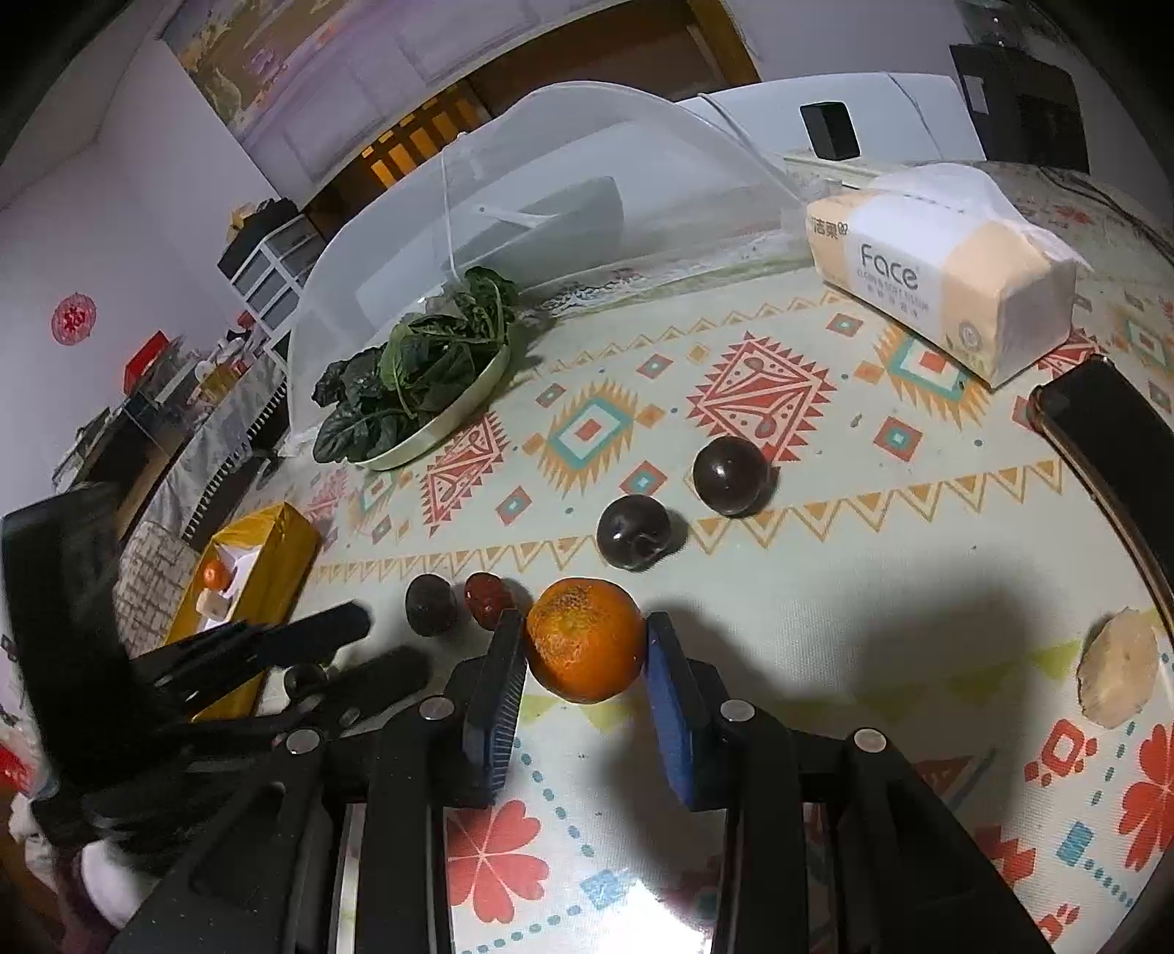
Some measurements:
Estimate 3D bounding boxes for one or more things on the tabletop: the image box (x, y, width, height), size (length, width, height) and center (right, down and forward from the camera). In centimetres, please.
- dark round fruit: [693, 435, 77, 82]; [2.7, 2.1, 2.5]; [5.4, 0.2, 16.1] cm
- dark round fruit: [596, 495, 76, 75]; [2.7, 1.8, 2.3]; [1.9, 2.2, 16.6] cm

